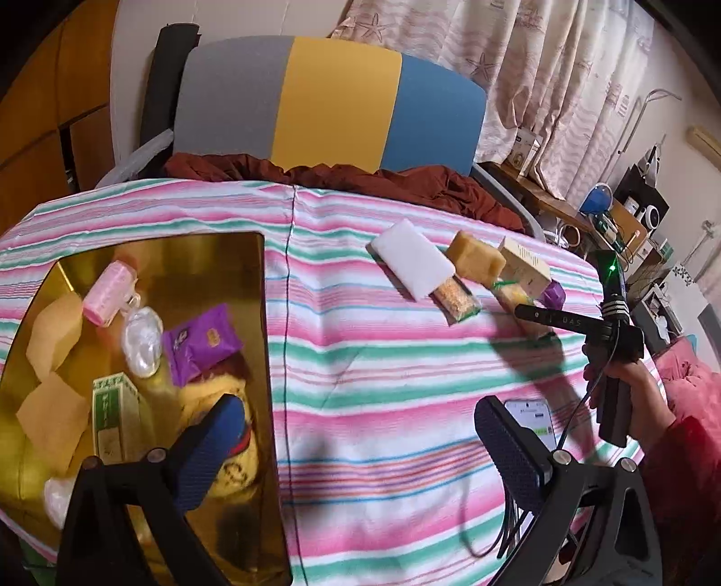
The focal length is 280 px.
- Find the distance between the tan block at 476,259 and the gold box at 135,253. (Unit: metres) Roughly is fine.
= 0.41
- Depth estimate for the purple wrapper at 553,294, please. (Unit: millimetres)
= 374
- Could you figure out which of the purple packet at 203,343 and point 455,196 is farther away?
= point 455,196
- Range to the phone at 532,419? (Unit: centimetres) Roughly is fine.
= 22
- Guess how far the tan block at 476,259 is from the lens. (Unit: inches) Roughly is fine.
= 14
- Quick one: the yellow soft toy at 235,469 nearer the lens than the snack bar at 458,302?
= yes
